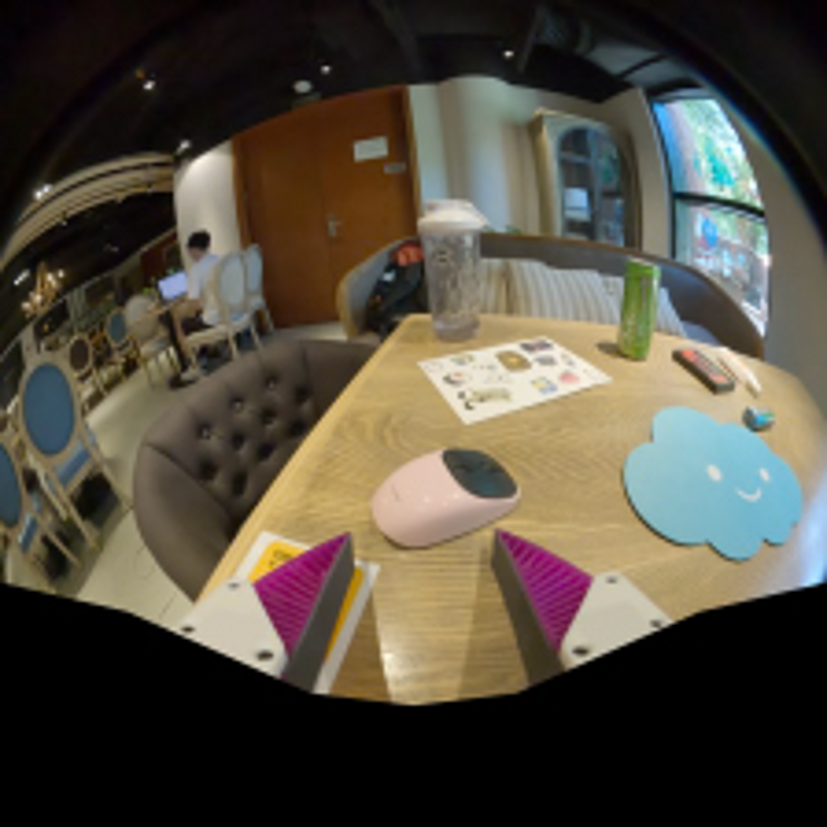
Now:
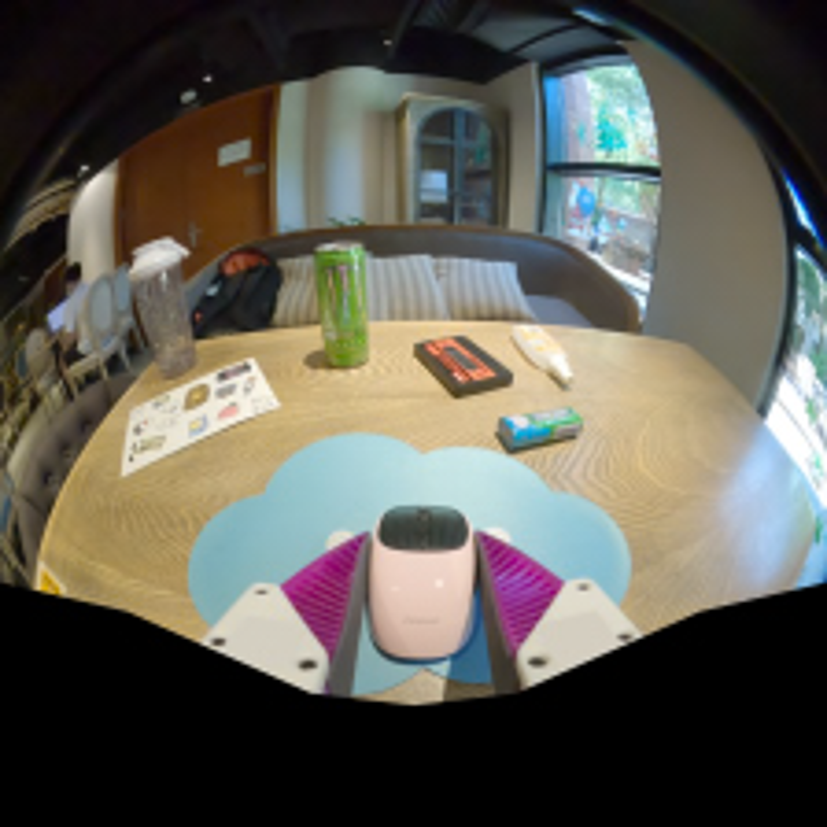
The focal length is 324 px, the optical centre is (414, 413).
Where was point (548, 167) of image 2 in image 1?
[675, 195]
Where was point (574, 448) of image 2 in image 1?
[771, 432]
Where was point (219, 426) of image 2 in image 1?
[570, 388]
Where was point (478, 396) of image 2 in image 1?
[723, 395]
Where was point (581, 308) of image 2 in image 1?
[720, 336]
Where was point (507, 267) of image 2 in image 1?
[662, 291]
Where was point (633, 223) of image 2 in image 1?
[749, 259]
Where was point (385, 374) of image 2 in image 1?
[665, 369]
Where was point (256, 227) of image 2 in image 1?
[401, 224]
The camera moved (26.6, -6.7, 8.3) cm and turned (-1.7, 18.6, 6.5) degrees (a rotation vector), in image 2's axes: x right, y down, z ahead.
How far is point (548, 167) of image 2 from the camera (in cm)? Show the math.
In image 1: (675, 195)
Lens distortion: too large to triangulate
Depth by eye ≈ 159.0 cm
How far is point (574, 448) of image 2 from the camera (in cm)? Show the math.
In image 1: (771, 432)
Lens distortion: too large to triangulate
Depth by eye ≈ 27.9 cm
